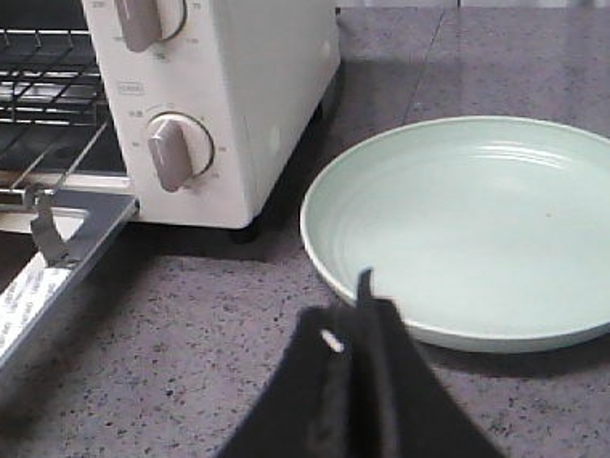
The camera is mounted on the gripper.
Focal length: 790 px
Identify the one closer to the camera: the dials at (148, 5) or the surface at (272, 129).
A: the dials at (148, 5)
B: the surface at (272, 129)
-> A
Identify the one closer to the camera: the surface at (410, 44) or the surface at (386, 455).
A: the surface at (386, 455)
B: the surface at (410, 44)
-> A
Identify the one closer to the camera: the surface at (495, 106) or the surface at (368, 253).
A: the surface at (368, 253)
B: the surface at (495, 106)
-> A
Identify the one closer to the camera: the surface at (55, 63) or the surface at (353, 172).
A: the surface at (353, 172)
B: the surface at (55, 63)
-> A
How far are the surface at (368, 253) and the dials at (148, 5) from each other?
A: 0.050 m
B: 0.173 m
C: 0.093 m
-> B
